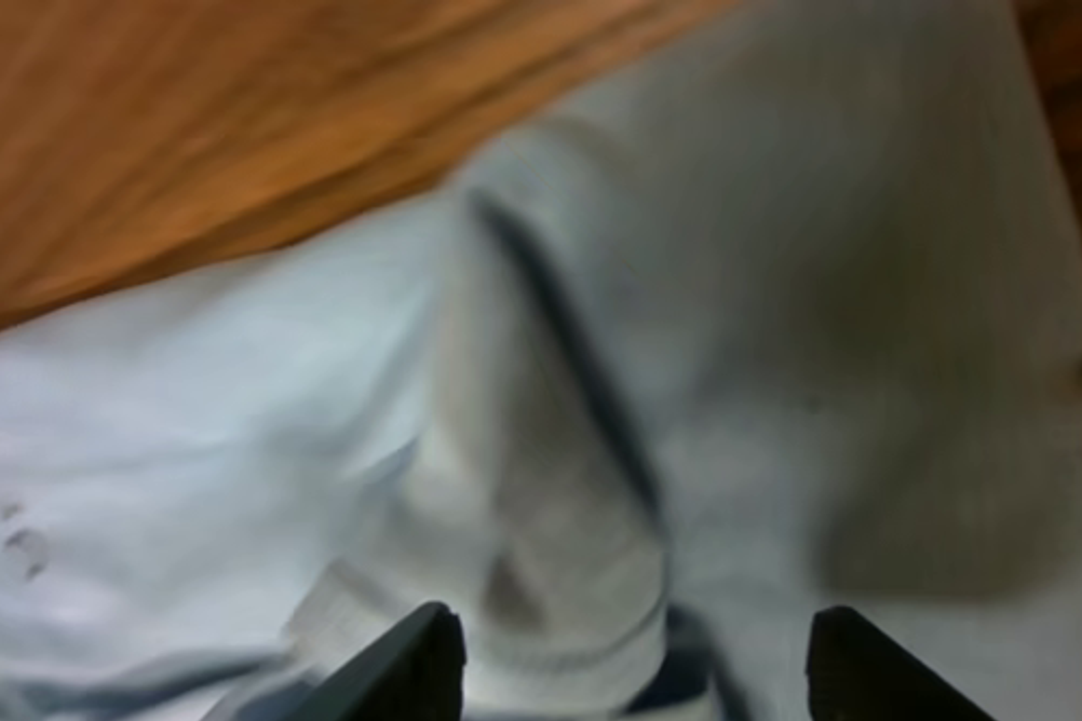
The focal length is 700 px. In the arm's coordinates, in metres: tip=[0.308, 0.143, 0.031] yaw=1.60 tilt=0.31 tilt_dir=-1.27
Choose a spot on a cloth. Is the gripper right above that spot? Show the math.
Cloth: at (748, 260)
Spot straight below the gripper: (688, 496)
Offset right in the image ≈ 0.006 m
Offset up in the image ≈ 0.043 m
Image right, in the arm's axes = (cos(yaw), sin(yaw)) = (cos(1.60), sin(1.60)) = (-0.029, 1.000)
Image up, in the arm's axes = (-sin(yaw), cos(yaw)) = (-1.000, -0.029)
Move = offset right · image right + offset up · image up = 0.006 · (-0.029, 1.000) + 0.043 · (-1.000, -0.029) = (-0.043, 0.005) m
Target = tip + move = (0.308, 0.143) + (-0.043, 0.005) = (0.265, 0.148) m
Distance to move = √((-0.043)² + 0.005²) = 0.043 m
Lined up (within 0.02 m)? 0.043 ≥ 0.02, so no
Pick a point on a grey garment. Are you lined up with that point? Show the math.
Grey garment: at (785, 201)
Spot straight below the gripper: (688, 496)
Offset right in the image ≈ 0.011 m
Offset up in the image ≈ 0.052 m
Image right, in the arm's axes = (cos(yaw), sin(yaw)) = (cos(1.60), sin(1.60)) = (-0.029, 1.000)
Image up, in the arm's axes = (-sin(yaw), cos(yaw)) = (-1.000, -0.029)
Move = offset right · image right + offset up · image up = 0.011 · (-0.029, 1.000) + 0.052 · (-1.000, -0.029) = (-0.052, 0.009) m
Target = tip + move = (0.308, 0.143) + (-0.052, 0.009) = (0.256, 0.152) m
Distance to move = √((-0.052)² + 0.009²) = 0.053 m
Lined up (within 0.02 m)? 0.053 ≥ 0.02, so no
